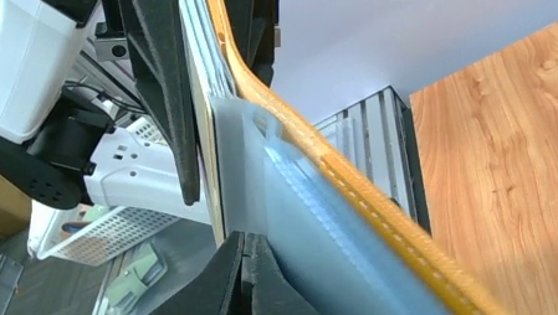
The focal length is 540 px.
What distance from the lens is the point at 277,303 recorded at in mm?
93

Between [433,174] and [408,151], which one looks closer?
[433,174]

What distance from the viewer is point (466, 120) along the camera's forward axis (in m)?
0.63

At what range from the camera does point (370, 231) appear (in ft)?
0.33

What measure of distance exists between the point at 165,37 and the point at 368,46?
0.58m

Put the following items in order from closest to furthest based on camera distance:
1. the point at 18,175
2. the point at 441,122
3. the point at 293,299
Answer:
the point at 293,299, the point at 18,175, the point at 441,122

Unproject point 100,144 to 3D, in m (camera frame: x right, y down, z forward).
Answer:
(-0.165, -0.012, 0.489)

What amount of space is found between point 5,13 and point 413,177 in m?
0.47

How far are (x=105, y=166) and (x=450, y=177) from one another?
0.36 metres

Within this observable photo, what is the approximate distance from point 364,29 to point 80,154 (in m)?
0.41

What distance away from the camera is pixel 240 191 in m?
0.14

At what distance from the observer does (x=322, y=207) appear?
10.6 centimetres

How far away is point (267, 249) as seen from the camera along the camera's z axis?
0.13 metres

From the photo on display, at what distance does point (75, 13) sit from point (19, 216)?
4029mm

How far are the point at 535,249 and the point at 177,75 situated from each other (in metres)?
0.41

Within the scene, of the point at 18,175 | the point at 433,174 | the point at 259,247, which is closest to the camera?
the point at 259,247

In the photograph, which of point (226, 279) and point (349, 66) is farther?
point (349, 66)

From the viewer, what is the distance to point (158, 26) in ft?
0.57

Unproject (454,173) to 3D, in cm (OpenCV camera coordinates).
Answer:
(19.3, 1.8, 59.3)

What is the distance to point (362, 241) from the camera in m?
0.10

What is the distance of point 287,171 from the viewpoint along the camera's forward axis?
0.11 m

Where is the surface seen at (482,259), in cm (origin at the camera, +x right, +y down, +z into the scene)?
(19.2, 9.7, 50.3)

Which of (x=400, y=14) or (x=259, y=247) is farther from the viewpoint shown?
(x=400, y=14)
